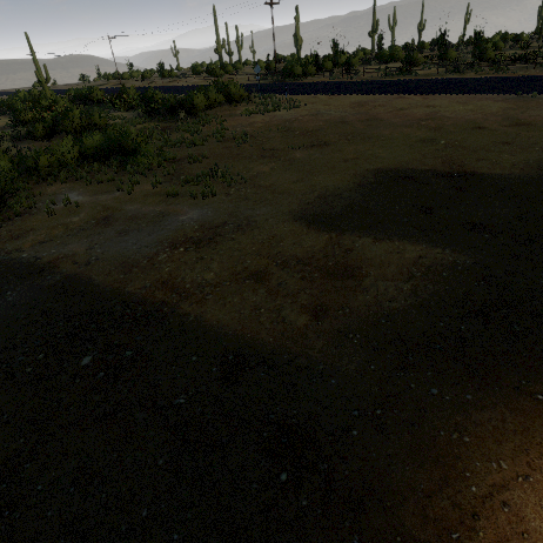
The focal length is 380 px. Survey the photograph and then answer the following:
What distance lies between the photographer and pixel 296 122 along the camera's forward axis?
73.5 ft

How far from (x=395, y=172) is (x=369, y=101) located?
14.7 meters

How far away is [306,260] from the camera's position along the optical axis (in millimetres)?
8476

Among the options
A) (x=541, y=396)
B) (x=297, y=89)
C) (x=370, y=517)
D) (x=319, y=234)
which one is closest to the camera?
(x=370, y=517)

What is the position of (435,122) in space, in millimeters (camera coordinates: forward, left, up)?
(18378, -8015, 7255)

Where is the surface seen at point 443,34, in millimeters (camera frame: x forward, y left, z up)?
(61460, -28088, 38559)

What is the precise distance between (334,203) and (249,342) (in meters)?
6.12

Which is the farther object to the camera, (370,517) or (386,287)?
(386,287)

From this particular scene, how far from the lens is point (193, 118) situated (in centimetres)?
2625

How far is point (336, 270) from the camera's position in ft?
26.1

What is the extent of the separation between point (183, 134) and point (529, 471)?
71.0 ft

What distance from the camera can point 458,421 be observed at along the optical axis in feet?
15.0

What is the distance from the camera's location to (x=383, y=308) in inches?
264

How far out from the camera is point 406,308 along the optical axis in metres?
6.62

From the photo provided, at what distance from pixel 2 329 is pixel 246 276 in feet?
16.3

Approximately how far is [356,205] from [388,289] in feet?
14.4

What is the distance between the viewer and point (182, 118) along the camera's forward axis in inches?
1080

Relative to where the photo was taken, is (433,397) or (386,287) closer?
(433,397)

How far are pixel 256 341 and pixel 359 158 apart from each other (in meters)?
11.0

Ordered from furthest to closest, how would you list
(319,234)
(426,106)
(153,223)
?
(426,106) → (153,223) → (319,234)

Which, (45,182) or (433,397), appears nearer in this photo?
(433,397)

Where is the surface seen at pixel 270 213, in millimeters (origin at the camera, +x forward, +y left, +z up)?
(10977, 6, 1698)

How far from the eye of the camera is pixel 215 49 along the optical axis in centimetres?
6917
